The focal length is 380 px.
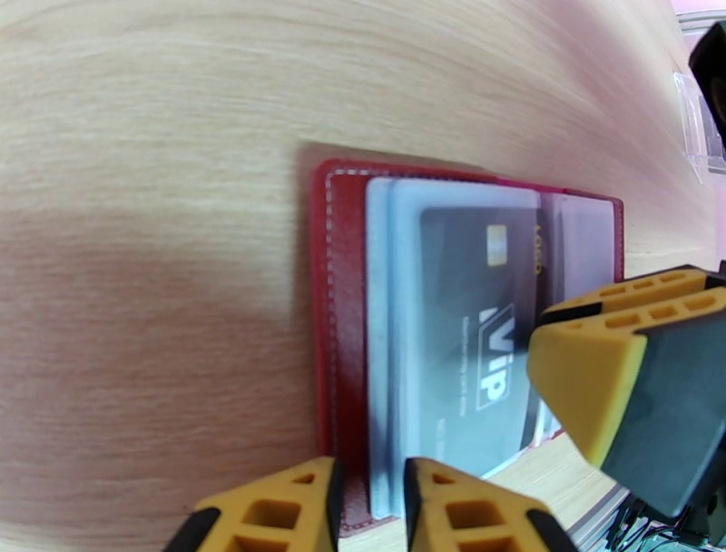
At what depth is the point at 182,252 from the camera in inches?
2.84

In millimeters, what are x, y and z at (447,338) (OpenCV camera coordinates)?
(20, 14, 95)

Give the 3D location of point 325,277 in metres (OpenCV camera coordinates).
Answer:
(-0.009, -0.002, 0.083)

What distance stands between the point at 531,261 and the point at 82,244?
0.120 meters

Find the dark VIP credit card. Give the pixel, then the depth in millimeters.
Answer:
(472, 335), 100 millimeters

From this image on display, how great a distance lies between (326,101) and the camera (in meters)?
0.084

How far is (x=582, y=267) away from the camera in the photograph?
129 millimetres

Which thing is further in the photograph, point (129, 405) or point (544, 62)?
point (544, 62)

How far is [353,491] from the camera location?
9.3cm

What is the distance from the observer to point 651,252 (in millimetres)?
194

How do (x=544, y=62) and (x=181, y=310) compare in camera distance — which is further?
(x=544, y=62)

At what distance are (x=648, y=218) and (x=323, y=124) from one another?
0.215 meters

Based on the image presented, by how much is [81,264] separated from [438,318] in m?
0.084

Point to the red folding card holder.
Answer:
(331,300)

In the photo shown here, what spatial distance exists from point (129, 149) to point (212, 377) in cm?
5.3

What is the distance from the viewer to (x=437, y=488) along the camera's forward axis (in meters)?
0.073

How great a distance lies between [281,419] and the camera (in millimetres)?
87

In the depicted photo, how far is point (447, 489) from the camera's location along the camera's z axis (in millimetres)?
72
